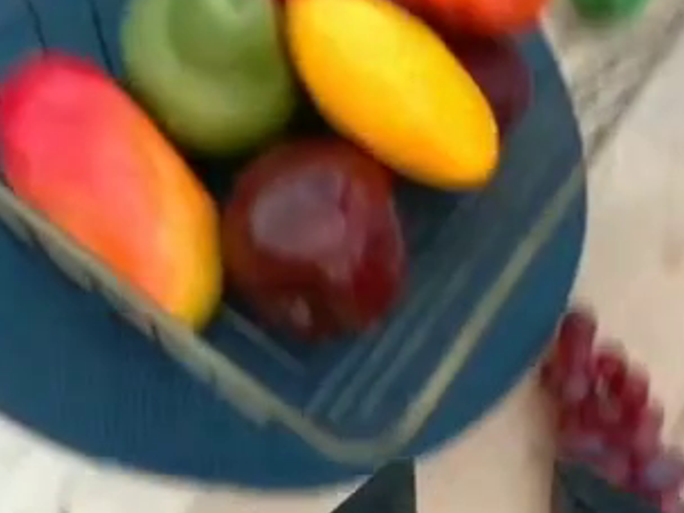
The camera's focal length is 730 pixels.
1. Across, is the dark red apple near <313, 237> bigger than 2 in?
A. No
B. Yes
B. Yes
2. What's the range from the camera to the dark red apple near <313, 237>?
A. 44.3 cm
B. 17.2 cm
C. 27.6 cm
C. 27.6 cm
